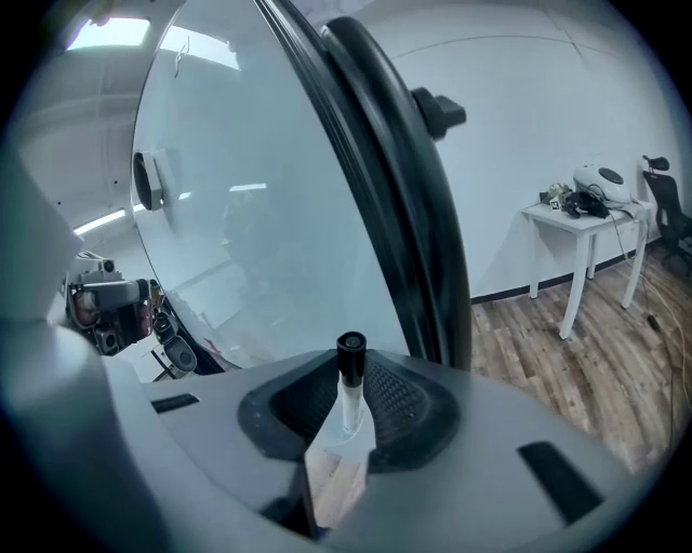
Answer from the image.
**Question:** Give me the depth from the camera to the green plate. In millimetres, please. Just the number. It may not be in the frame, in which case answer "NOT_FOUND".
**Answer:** NOT_FOUND

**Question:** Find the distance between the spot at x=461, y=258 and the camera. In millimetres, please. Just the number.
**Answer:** 61

